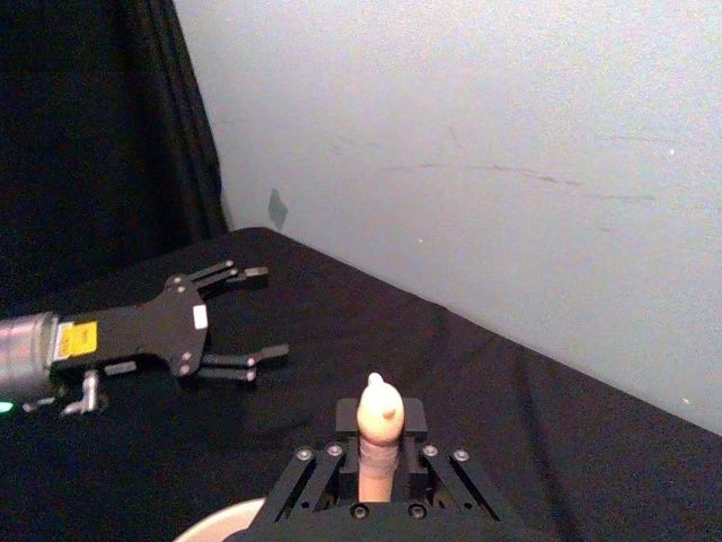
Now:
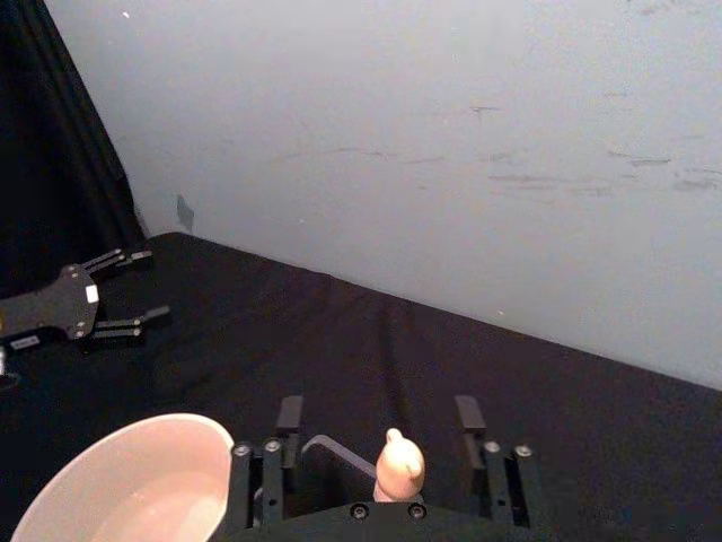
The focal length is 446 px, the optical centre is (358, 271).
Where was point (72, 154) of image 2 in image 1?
[169, 133]
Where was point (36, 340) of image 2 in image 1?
[133, 367]
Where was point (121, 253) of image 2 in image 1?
[232, 267]
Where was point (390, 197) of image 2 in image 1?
[554, 233]
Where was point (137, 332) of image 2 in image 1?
[250, 376]
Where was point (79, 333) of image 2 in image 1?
[184, 369]
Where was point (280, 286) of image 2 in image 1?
[386, 311]
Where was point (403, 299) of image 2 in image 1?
[542, 354]
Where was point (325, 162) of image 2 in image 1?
[470, 179]
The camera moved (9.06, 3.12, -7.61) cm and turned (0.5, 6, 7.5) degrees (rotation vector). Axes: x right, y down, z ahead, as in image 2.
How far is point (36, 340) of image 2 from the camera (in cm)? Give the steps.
Match in image 1: (133, 367)
Lens distortion: small
With the camera's turn undone = (133, 367) rotated by (-0.5, -6, -7.5) degrees = (87, 411)
Shift in y = 411 - 340 = 71 px
Pixels from centre = 411 - 271 = 140 px
Depth = (focal length · move down - pixels from centre · move ahead) / shift = (446 · 3.12 - 140 · (-7.61)) / 71 = (1391.52 - (-1065.4)) / 71 = 2456.92 / 71 = 34.6 cm
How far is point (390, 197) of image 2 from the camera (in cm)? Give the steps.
Match in image 1: (554, 233)
Lens distortion: small
With the camera's turn undone = (554, 233) rotated by (-0.5, -6, -7.5) degrees = (494, 217)
Shift in x = 494 - 390 = 104 px
Pixels from centre = 494 - 358 = 136 px
Depth = (focal length · move right - pixels from centre · move ahead) / shift = (446 · 9.06 - 136 · (-7.61)) / 104 = (4040.76 - (-1034.96)) / 104 = 5075.72 / 104 = 48.8 cm
